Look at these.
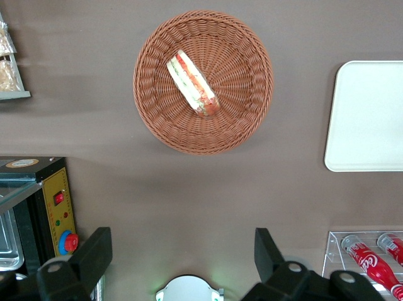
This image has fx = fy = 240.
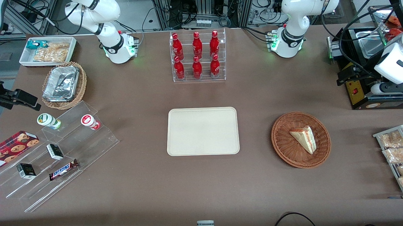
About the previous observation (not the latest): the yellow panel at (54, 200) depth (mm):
550
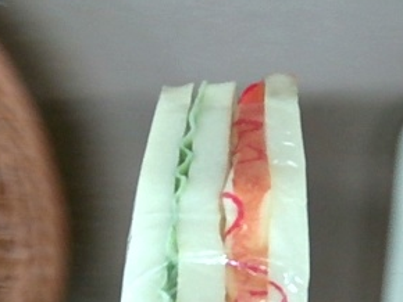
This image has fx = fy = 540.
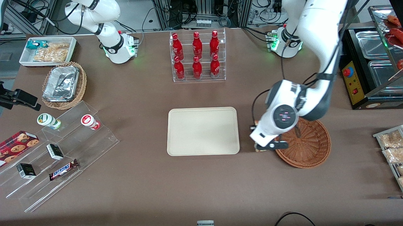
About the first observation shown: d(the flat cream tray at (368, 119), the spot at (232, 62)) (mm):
361
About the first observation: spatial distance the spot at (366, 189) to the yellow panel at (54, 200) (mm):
774
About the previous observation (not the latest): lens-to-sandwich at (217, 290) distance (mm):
127
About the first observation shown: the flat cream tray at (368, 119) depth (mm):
588
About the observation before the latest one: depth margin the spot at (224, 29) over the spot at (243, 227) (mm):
140
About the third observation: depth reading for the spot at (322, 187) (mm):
281
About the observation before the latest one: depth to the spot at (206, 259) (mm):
130
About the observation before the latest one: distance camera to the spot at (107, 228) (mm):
302
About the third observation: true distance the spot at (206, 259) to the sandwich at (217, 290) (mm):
8
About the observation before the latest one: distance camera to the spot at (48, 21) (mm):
285
